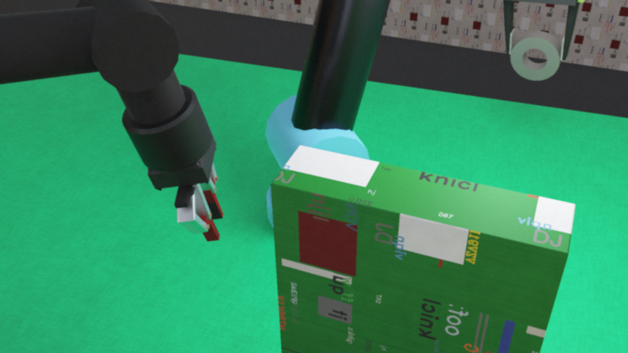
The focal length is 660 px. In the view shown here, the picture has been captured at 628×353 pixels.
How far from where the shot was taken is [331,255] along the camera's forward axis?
49.2 cm

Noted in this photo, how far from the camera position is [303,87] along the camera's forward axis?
0.78 m

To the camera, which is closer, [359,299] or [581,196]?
[359,299]

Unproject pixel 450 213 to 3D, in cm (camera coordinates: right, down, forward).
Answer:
(9.1, 2.5, 44.4)

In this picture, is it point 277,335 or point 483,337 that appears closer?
point 483,337

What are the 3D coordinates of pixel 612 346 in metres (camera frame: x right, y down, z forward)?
(0.324, 0.184, 0.719)

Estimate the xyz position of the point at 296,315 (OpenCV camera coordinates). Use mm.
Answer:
(-15, 115, 547)

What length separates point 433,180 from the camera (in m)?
0.47

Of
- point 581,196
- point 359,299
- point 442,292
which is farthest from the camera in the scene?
point 581,196

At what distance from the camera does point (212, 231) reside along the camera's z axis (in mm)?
652

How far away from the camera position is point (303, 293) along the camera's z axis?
20.76 inches

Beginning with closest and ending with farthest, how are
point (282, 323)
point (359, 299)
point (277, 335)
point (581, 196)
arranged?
point (359, 299), point (282, 323), point (277, 335), point (581, 196)

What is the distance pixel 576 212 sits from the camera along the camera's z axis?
0.90 meters

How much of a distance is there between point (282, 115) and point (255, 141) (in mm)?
227

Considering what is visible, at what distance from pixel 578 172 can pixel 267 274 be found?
1.613 feet

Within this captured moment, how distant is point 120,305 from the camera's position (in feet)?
2.54

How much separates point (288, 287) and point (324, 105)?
0.30 m

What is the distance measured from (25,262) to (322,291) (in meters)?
0.49

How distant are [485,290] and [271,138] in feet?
1.47

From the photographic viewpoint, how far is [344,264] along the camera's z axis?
1.612 ft

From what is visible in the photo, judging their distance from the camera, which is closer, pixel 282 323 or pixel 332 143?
pixel 282 323

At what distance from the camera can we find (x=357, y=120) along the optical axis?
43.30 inches

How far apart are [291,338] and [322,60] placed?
1.068 ft
